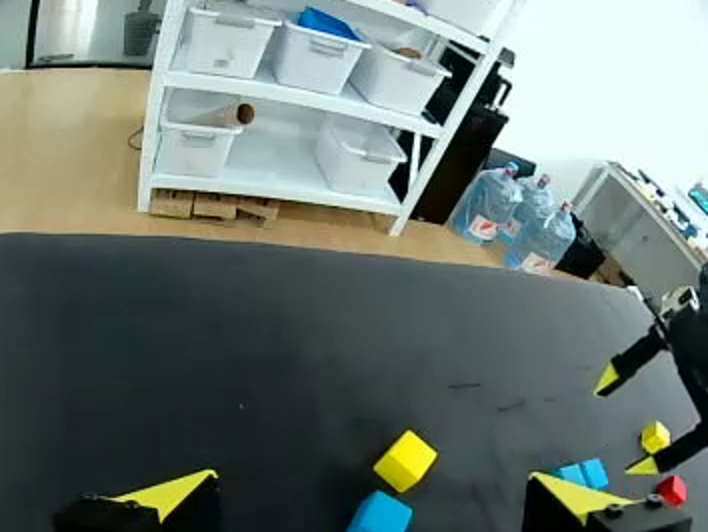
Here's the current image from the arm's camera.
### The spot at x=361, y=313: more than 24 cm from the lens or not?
yes

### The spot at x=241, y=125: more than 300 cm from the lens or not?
no

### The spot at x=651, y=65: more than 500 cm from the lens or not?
no

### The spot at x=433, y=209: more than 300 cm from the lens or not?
no

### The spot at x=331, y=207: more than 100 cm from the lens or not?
yes

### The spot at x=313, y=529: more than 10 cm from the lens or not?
yes

